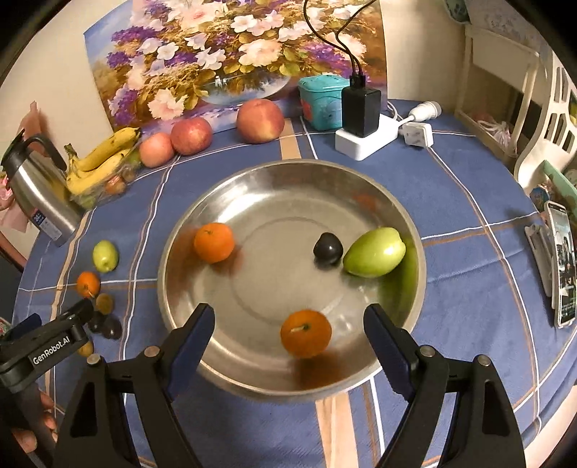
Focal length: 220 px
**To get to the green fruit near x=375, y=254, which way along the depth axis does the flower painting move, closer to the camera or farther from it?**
Closer

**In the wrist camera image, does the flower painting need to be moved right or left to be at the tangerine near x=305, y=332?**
Right

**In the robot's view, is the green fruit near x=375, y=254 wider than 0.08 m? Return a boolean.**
False

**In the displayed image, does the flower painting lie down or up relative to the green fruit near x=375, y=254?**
Up

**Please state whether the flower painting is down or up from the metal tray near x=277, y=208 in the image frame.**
Up

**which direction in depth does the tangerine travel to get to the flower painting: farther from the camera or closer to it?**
Farther

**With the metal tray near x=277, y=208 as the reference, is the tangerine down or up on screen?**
Down

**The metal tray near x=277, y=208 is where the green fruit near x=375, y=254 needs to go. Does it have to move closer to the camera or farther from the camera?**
Farther

